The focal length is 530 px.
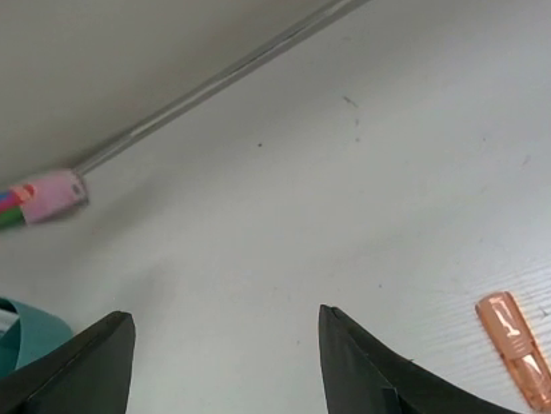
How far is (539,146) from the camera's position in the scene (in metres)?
0.431

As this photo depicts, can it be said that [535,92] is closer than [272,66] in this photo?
Yes

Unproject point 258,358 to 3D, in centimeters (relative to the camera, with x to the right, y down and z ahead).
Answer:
(-1.6, 13.8, 47.2)

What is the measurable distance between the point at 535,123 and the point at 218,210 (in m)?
0.314

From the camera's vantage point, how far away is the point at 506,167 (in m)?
0.437

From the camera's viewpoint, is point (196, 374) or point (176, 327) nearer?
point (196, 374)

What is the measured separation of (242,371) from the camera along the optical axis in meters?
0.474

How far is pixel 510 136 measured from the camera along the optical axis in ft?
1.470

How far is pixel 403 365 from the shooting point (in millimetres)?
99

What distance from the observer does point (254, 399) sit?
0.455 metres

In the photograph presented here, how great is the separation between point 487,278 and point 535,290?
3.4cm

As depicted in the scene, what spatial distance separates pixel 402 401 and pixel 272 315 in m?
0.411

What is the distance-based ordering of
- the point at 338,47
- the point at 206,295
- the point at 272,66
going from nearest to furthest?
the point at 206,295, the point at 338,47, the point at 272,66

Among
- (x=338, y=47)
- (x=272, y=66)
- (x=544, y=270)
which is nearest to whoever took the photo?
(x=544, y=270)

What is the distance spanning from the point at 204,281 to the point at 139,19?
0.310 metres

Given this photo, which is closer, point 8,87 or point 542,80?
point 542,80

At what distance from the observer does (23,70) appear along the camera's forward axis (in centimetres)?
63.4

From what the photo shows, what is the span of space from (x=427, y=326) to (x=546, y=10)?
0.297m

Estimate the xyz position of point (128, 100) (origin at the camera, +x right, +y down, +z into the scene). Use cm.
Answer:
(-20.0, -14.3, 71.8)

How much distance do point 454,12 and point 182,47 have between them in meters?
0.313

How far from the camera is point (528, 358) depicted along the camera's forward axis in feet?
1.174

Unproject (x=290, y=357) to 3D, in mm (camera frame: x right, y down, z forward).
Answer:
(13, 132, 457)

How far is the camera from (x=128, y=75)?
0.678 metres
